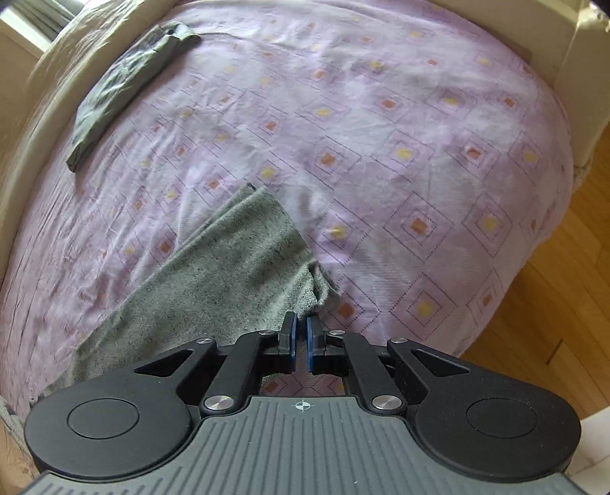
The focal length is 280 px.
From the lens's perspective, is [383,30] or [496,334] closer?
[383,30]

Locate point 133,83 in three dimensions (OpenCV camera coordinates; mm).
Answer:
(-293, -296, 361)

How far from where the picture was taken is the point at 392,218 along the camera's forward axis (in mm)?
194

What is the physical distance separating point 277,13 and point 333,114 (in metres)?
0.27

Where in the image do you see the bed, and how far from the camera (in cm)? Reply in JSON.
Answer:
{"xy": [382, 114], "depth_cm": 21.7}

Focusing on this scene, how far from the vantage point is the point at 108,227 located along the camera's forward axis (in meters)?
0.31

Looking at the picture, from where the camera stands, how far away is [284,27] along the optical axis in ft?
0.99

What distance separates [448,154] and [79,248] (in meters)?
0.48

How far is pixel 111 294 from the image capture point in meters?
0.28

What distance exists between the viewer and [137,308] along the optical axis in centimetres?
22.4

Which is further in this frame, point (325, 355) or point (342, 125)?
point (342, 125)

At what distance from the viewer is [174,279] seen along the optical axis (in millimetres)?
228

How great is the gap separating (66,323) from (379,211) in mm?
457

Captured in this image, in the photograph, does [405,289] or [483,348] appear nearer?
[405,289]

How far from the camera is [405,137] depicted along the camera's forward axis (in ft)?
0.67

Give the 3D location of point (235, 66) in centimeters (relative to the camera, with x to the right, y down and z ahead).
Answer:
(-8.6, -24.3, 30.3)

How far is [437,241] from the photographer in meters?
0.18

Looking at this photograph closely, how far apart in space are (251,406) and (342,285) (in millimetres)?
152
